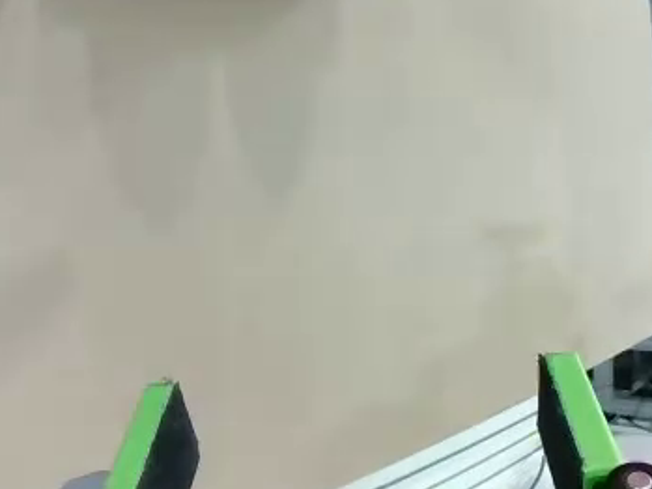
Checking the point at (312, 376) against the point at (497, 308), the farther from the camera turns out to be the point at (497, 308).
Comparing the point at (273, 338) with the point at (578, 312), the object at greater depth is the point at (578, 312).
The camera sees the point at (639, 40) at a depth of 34 inches.
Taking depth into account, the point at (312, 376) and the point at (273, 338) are 2 inches apart.
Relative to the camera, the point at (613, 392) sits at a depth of 103 inches.
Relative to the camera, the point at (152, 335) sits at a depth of 15 inches.
